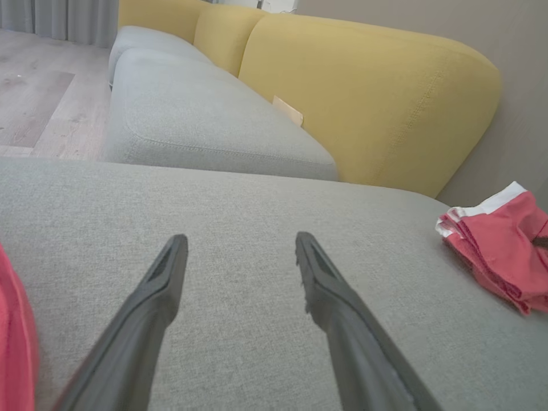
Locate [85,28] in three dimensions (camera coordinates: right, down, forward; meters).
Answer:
(-1.958, -1.864, 2.707)

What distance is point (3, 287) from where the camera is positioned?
0.415 feet

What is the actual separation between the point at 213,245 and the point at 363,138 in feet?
2.103

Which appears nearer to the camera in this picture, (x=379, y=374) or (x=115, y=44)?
(x=379, y=374)

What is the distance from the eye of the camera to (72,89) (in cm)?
151.3

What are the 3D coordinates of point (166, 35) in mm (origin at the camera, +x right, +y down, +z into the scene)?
(-845, -1355, 2152)

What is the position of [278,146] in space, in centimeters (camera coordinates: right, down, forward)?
(0.9, -14.0, 67.8)

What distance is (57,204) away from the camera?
223mm

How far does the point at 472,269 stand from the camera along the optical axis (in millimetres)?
373

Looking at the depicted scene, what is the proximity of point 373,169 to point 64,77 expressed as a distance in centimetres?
198.2

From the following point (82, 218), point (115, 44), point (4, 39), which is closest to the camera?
point (82, 218)

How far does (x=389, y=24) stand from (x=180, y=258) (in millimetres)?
1334

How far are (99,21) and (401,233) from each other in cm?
364.5

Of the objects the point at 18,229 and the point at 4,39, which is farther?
the point at 4,39

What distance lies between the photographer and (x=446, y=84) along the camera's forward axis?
0.659 metres

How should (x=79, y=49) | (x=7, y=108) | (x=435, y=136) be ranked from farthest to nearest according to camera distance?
(x=79, y=49)
(x=7, y=108)
(x=435, y=136)

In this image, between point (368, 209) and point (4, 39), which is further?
point (4, 39)

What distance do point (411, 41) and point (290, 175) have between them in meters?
0.434

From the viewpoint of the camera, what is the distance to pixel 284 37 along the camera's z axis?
1.155 meters

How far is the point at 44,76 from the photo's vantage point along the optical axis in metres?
1.571

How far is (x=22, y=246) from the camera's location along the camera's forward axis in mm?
174

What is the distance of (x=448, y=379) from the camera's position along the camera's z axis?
0.217 metres

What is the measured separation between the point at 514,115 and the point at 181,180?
868mm
